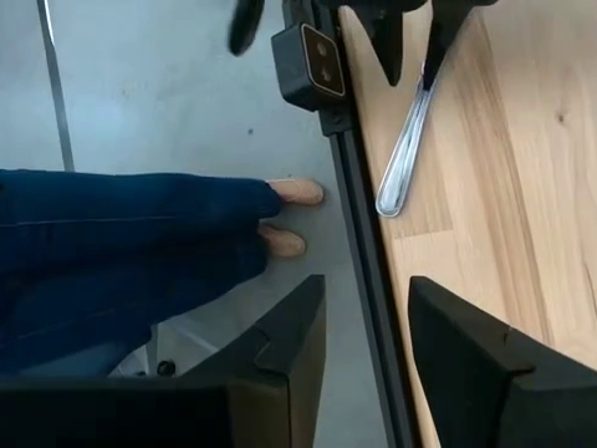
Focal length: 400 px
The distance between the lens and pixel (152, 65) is 159cm.
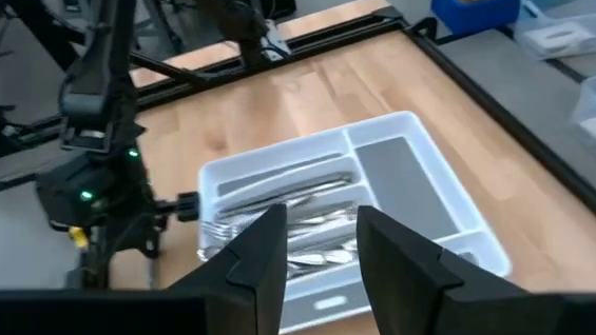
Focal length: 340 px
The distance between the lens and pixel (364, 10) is 93cm.
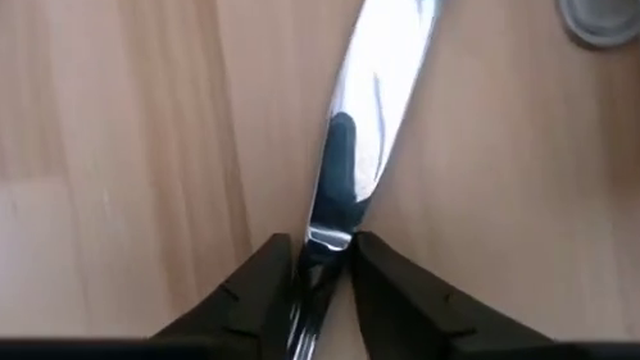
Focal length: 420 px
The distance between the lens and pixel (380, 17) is 10cm.
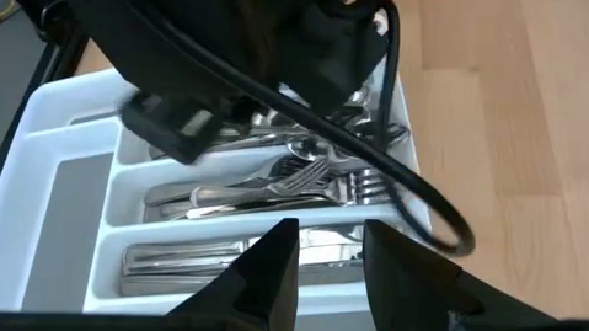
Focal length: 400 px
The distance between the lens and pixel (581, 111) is 33cm.
